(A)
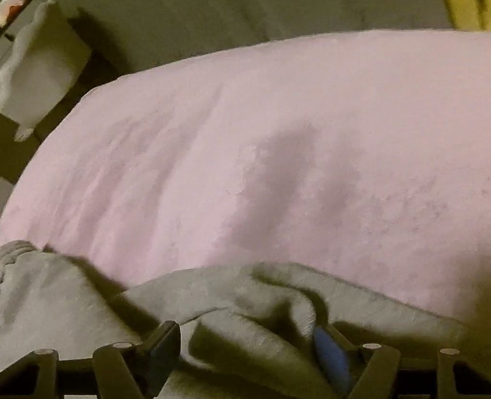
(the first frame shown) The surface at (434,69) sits 20.5 cm from the camera.
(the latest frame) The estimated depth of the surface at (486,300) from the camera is 12.7 cm.
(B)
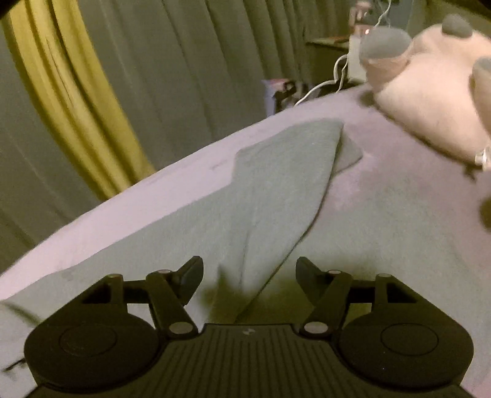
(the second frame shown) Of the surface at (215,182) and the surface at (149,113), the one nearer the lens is the surface at (215,182).
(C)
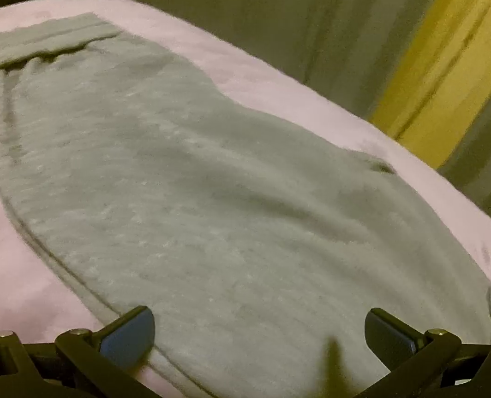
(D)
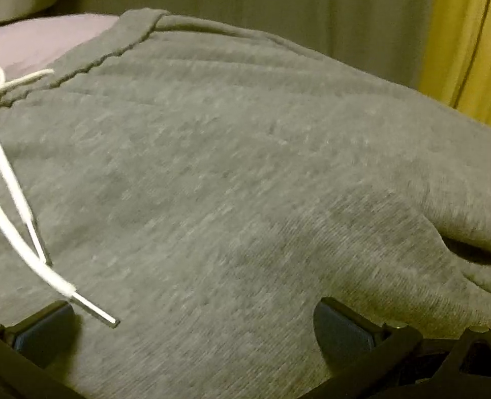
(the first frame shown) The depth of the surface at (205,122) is 31.1 cm.
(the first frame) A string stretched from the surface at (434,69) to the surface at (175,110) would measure 24.5 cm.
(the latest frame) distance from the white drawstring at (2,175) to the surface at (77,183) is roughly 4.2 cm
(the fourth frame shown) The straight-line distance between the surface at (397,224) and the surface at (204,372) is 10.8 cm.
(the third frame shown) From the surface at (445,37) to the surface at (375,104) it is 34.6 cm.
